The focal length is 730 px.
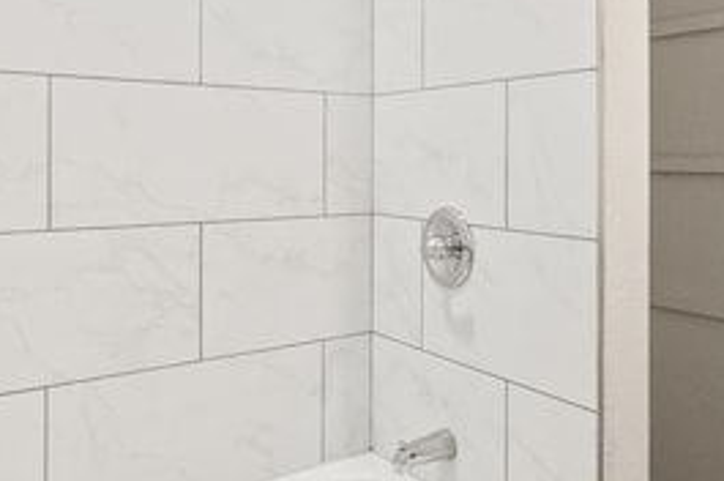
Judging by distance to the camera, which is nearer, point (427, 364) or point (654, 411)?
point (427, 364)

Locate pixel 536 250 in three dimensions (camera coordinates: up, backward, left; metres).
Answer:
(-0.01, -1.30, -0.32)

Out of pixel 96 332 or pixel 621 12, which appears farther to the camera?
pixel 96 332

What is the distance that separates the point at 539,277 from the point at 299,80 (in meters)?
0.69

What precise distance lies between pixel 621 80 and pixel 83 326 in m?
1.07

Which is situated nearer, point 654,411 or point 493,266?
point 493,266

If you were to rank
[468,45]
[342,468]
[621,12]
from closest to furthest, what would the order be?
1. [621,12]
2. [468,45]
3. [342,468]

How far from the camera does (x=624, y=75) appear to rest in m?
1.20

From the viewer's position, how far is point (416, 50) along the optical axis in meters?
1.55

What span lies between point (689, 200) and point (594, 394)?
101 cm

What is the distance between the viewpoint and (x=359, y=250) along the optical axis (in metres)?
1.73

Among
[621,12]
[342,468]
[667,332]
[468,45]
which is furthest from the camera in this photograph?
[667,332]

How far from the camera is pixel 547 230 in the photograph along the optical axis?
1271 mm

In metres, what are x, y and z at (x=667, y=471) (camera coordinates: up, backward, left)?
(-0.68, -2.16, -0.93)

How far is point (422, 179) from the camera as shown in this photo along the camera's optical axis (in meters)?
1.56

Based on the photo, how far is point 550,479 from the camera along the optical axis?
4.30 ft

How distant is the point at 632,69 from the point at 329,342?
910 millimetres

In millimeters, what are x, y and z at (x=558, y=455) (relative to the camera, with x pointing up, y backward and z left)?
(-373, -1291, -355)

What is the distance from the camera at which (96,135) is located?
1409mm

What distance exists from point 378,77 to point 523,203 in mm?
548

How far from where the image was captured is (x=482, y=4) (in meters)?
1.37

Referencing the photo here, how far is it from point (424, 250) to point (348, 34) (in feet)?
1.77

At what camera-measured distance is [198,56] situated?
1487 mm
